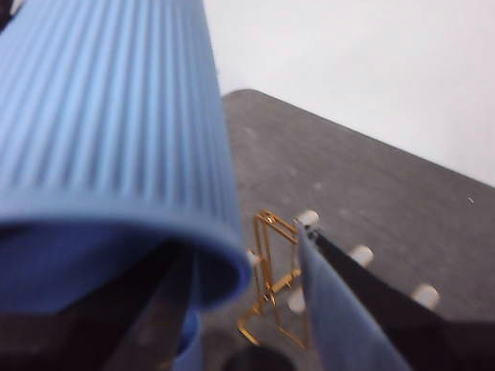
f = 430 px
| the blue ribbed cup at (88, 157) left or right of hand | left |
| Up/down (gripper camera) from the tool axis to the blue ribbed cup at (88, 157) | up |
